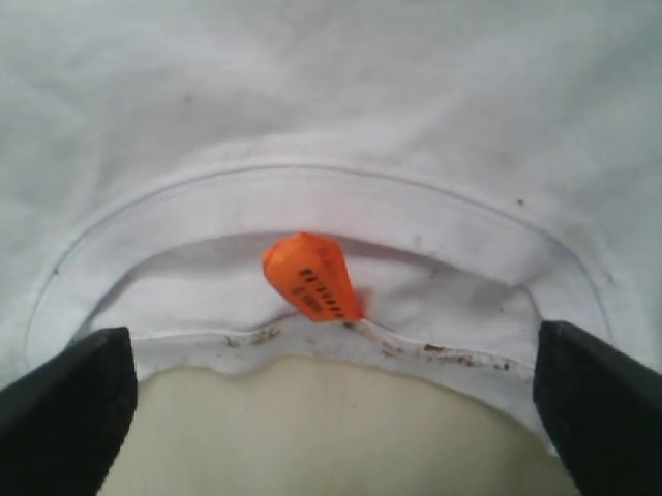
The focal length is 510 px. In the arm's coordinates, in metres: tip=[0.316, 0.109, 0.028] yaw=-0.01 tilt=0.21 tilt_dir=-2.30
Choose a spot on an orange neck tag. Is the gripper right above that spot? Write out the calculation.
Orange neck tag: pixel (311, 277)
Going straight down, the gripper lands at: (349, 285)
Offset right in the picture ≈ -0.008 m
Offset up in the picture ≈ 0.011 m
Picture right, in the arm's axes = (cos(yaw), sin(yaw)) = (cos(-0.01), sin(-0.01)) = (1.000, -0.010)
Picture up, in the arm's axes = (-sin(yaw), cos(yaw)) = (0.010, 1.000)
Move = offset right * picture right + offset up * picture up = -0.008 * (1.000, -0.010) + 0.011 * (0.010, 1.000) = (-0.008, 0.011) m
Target = tip + move = (0.316, 0.109) + (-0.008, 0.011) = (0.308, 0.120) m
Length of the move = sqrt((-0.008)^2 + 0.011^2) = 0.014 m
Lined up (within 0.02 m)? 0.014 < 0.02, so yes
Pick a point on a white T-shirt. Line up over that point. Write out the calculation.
White T-shirt: pixel (331, 102)
Going straight down, the gripper lands at: (349, 285)
Offset right in the picture ≈ -0.008 m
Offset up in the picture ≈ 0.047 m
Picture right, in the arm's axes = (cos(yaw), sin(yaw)) = (cos(-0.01), sin(-0.01)) = (1.000, -0.010)
Picture up, in the arm's axes = (-sin(yaw), cos(yaw)) = (0.010, 1.000)
Move = offset right * picture right + offset up * picture up = -0.008 * (1.000, -0.010) + 0.047 * (0.010, 1.000) = (-0.008, 0.047) m
Target = tip + move = (0.316, 0.109) + (-0.008, 0.047) = (0.308, 0.156) m
Length of the move = sqrt((-0.008)^2 + 0.047^2) = 0.048 m
Lined up already (within 0.02 m)? 0.048 >= 0.02, so no
